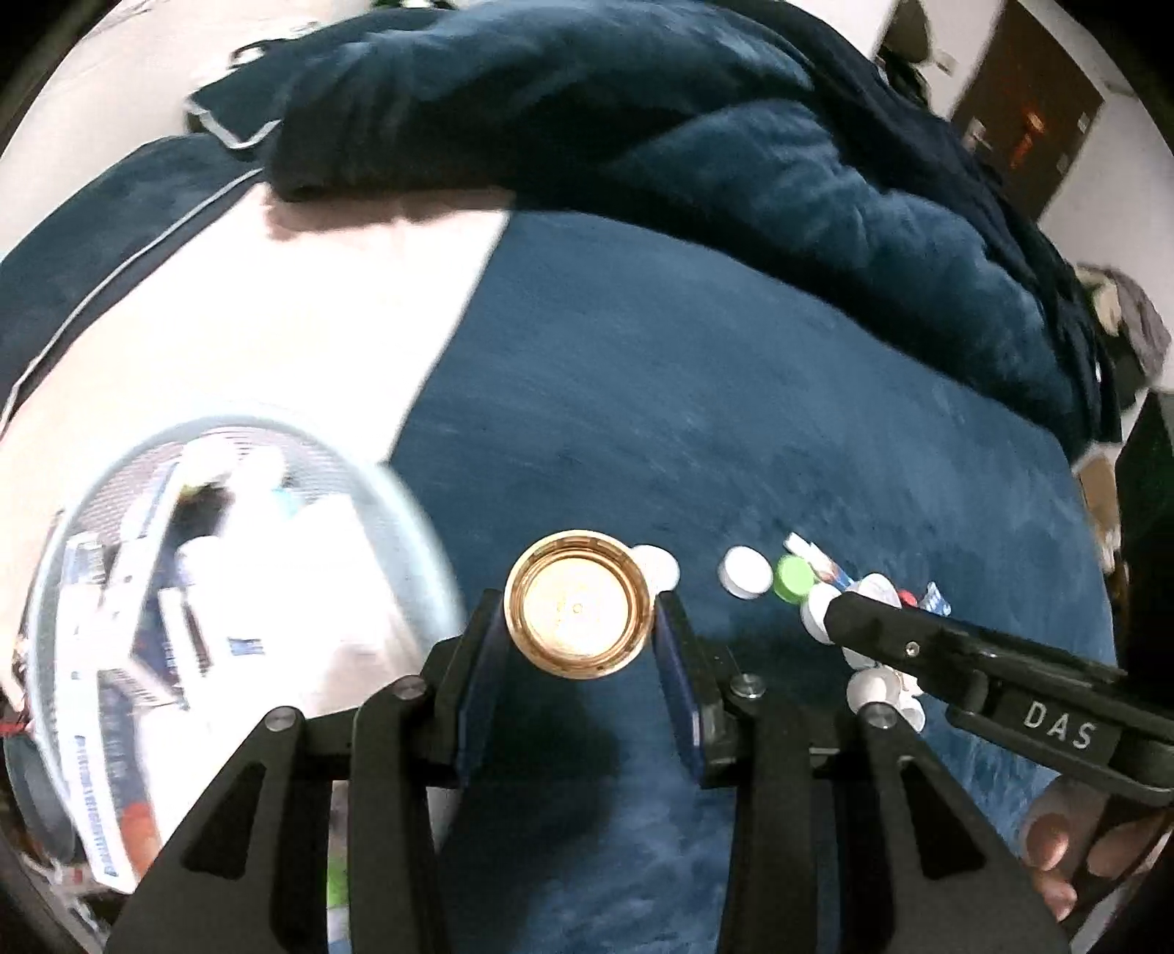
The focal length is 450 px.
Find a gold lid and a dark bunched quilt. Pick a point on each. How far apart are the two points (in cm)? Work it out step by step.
Gold lid: pixel (580, 624), depth ≈ 12.0 cm
Dark bunched quilt: pixel (661, 147), depth ≈ 39.5 cm
Difference in the image plane ≈ 42.8 cm
Depth difference = 39.5 − 12.0 = 27.5 cm
Total distance = √(difference in the image plane² + depth difference²) = √(42.8² + 27.5²) = 50.9 cm
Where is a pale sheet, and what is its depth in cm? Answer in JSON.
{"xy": [257, 331], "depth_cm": 30.4}
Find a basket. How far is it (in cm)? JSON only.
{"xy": [412, 529], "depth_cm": 17.2}
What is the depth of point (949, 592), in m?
0.287
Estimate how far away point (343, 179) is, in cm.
35.9
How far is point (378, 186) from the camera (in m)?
0.395
